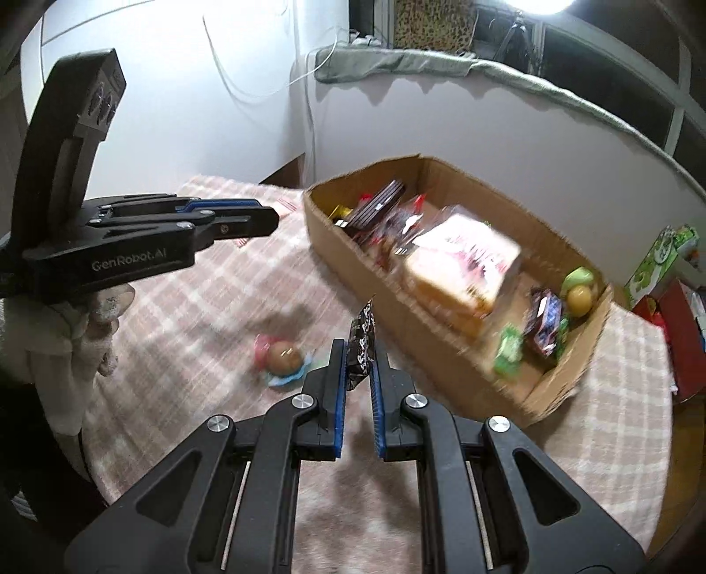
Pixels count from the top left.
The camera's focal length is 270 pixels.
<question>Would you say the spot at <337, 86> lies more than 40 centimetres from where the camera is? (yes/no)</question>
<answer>Yes</answer>
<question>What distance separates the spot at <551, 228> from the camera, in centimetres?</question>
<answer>20.7 centimetres or so.</answer>
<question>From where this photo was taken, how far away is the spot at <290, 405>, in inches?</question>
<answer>Estimated at 3.0 inches.</answer>
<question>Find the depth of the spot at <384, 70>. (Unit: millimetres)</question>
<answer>502 millimetres from the camera.</answer>
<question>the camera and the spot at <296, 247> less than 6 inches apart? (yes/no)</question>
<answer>No</answer>
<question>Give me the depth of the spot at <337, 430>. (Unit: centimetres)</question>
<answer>Looks like 7.2 centimetres.</answer>
